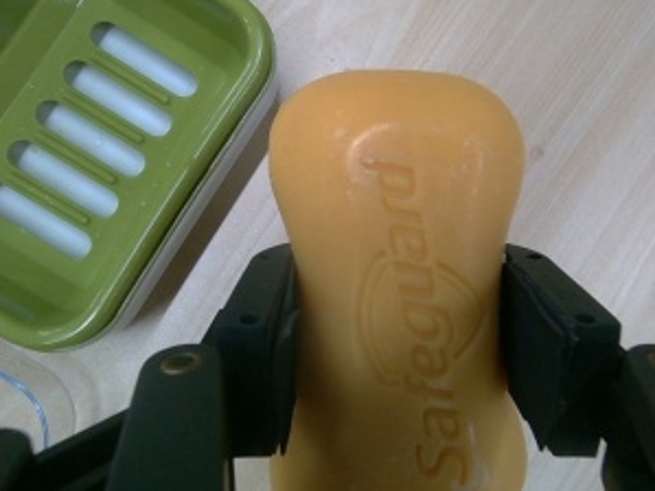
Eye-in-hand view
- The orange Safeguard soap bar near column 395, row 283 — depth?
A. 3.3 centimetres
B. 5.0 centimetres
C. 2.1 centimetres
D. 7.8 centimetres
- D
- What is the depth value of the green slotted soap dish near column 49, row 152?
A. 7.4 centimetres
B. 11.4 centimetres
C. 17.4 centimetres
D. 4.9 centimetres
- C
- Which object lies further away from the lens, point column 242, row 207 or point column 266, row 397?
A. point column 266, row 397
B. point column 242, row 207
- B
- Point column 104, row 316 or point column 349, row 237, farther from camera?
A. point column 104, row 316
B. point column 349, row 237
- A
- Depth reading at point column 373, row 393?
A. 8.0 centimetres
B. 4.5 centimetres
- A
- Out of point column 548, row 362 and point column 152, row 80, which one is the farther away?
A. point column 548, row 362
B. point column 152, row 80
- B
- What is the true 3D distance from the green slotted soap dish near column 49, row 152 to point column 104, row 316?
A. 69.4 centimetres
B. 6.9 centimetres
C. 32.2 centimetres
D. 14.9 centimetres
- B
